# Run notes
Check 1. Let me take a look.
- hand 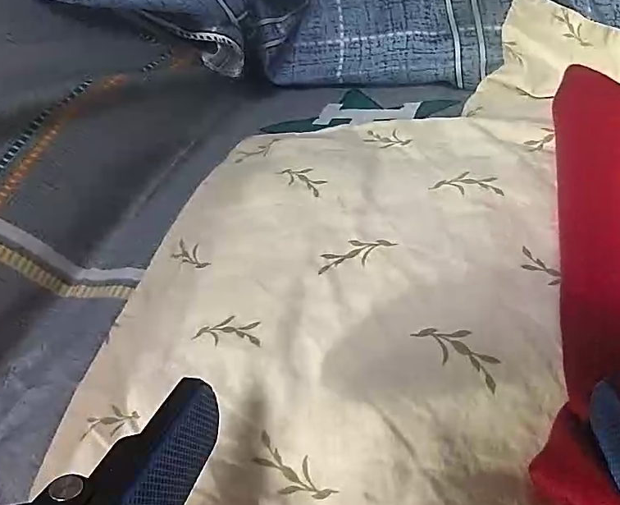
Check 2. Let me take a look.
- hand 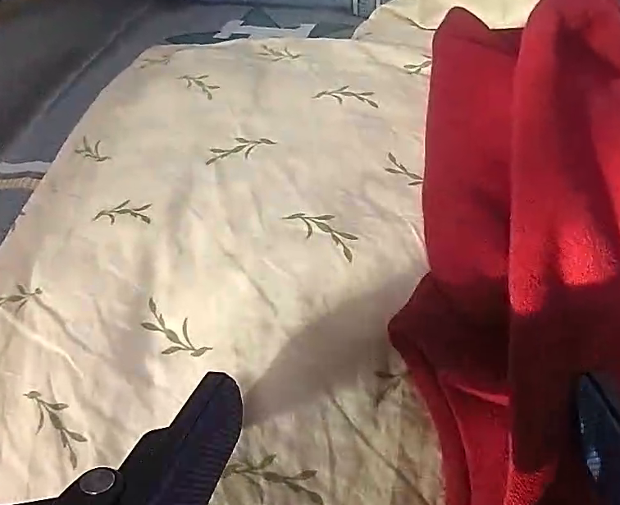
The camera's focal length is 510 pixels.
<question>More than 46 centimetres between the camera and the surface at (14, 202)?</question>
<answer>nope</answer>
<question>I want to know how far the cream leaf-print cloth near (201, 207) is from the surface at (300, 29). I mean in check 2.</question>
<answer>15.8 centimetres</answer>
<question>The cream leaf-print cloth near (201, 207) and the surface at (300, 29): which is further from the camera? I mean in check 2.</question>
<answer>the surface at (300, 29)</answer>
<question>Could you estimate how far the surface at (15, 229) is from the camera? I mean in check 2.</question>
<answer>18.2 centimetres</answer>
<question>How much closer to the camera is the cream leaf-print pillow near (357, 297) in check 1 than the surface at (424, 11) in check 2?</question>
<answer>10.8 centimetres</answer>
